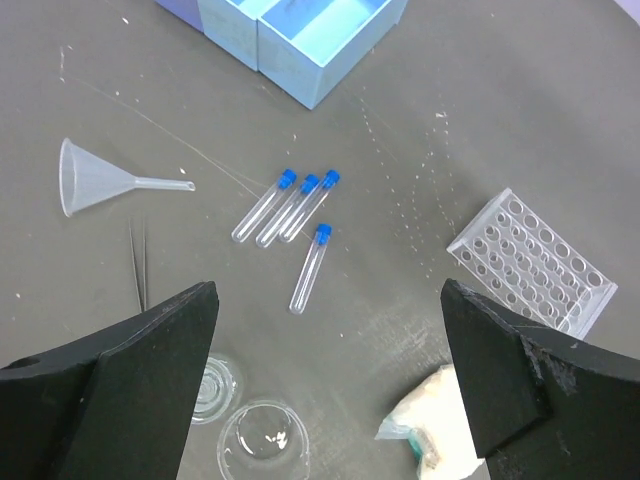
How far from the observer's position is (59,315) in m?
0.317

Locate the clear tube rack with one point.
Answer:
(530,262)

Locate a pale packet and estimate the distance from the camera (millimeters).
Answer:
(435, 425), 296 millimeters

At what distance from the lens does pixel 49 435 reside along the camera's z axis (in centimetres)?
6.3

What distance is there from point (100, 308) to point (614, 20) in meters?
0.683

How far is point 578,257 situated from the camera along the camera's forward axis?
393mm

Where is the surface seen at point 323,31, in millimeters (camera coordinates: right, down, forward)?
(-2, -231, 429)

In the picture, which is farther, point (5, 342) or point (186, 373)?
point (5, 342)

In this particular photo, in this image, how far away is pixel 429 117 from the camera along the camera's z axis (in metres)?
0.420

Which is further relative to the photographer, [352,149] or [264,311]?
[352,149]

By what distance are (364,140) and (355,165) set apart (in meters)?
0.031

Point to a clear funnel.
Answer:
(95,179)

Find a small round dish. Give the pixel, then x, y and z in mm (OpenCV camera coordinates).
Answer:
(262, 440), at (-50, 160, 310)

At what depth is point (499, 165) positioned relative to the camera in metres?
0.414

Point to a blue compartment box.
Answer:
(301, 41)

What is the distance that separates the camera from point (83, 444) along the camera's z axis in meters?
0.071

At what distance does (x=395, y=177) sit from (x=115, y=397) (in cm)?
34.7

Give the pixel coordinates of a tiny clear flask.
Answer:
[208,384]

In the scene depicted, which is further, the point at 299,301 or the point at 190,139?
the point at 190,139

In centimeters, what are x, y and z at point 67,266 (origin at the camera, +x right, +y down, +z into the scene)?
(-21.9, 2.2, 32.9)

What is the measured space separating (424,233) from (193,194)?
222mm

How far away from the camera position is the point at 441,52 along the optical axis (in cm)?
44.9

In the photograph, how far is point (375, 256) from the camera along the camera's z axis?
1.203 ft
